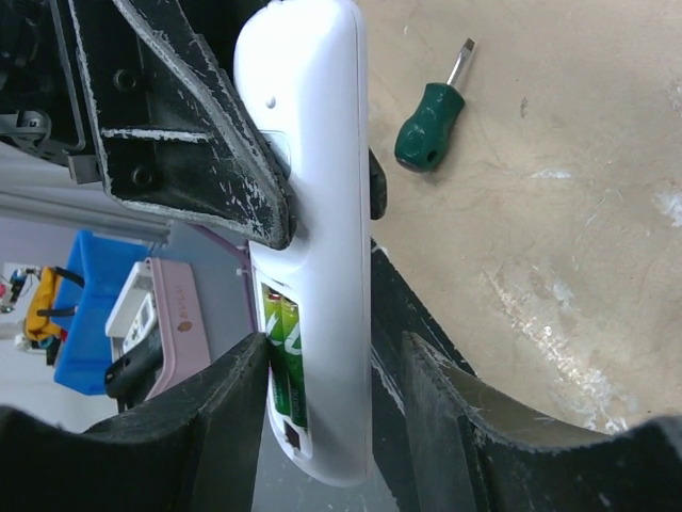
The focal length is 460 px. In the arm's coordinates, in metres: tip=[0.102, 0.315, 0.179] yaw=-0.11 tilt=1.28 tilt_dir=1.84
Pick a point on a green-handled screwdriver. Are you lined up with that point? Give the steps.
Green-handled screwdriver: pixel (421, 143)
Spot straight below the gripper: (568, 365)
Offset right in the picture: about -0.063 m
Offset up in the picture: about 0.147 m
Picture right, in the arm's axes = (cos(yaw), sin(yaw)) = (cos(-0.11), sin(-0.11)) = (0.994, -0.110)
Picture up, in the arm's axes = (-sin(yaw), cos(yaw)) = (0.110, 0.994)
Move = offset right * picture right + offset up * picture up = -0.063 * (0.994, -0.110) + 0.147 * (0.110, 0.994) = (-0.046, 0.153) m
Goal = tip + move = (0.102, 0.315) + (-0.046, 0.153) = (0.056, 0.468) m
Length of the move = sqrt((-0.046)^2 + 0.153^2) = 0.160 m
Lined up (within 0.02 m)? 0.160 >= 0.02, so no
